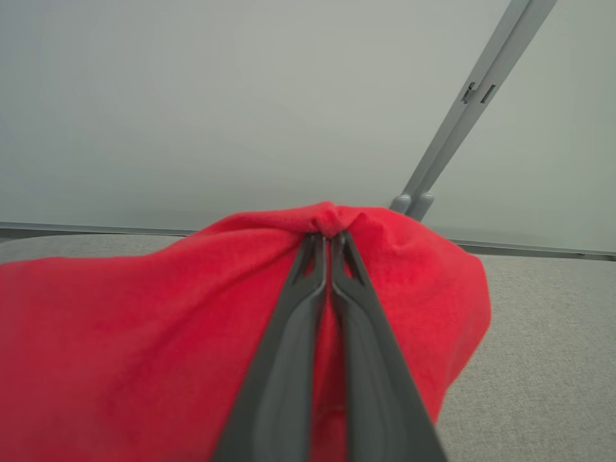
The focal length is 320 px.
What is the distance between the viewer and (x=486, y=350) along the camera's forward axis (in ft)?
0.915

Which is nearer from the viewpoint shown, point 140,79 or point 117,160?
point 140,79

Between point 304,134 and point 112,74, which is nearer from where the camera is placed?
point 112,74

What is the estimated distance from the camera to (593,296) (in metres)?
0.340

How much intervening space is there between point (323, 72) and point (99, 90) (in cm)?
26.3

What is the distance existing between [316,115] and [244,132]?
103 millimetres

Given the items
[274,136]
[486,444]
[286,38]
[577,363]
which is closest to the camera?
[486,444]

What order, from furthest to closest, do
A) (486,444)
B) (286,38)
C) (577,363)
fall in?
1. (286,38)
2. (577,363)
3. (486,444)

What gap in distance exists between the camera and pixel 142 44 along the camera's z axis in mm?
322

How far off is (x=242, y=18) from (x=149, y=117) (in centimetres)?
16.4

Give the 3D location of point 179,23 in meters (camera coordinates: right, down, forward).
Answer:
(-0.132, -0.212, 0.312)

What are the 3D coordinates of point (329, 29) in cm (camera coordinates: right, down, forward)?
(2.4, -23.3, 35.2)

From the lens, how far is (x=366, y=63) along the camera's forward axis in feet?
1.299

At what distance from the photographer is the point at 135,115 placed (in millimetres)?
376

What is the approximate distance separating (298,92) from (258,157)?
115 millimetres

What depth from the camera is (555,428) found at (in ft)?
0.805

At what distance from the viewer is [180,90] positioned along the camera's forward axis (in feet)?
1.195

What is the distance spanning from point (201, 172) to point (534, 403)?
0.470 m

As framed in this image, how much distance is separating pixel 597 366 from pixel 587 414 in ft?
0.181

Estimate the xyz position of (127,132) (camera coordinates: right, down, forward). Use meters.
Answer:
(-0.228, -0.124, 0.393)

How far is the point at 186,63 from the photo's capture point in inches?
13.47

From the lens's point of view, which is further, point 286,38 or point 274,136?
point 274,136

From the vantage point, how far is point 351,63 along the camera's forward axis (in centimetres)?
39.1
